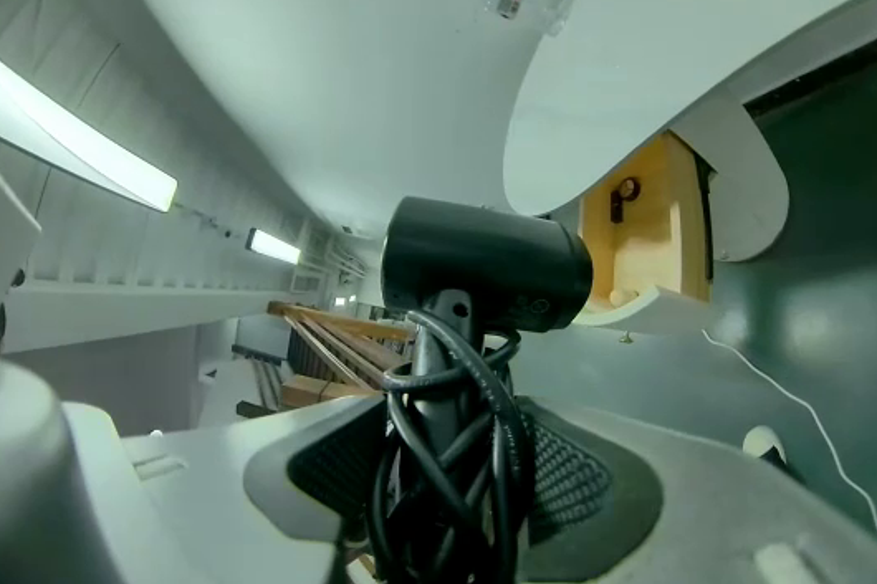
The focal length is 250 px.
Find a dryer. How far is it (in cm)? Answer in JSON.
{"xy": [482, 263], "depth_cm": 12.5}
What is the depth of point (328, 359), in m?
1.384
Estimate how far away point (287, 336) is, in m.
4.593
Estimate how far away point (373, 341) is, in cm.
268.0
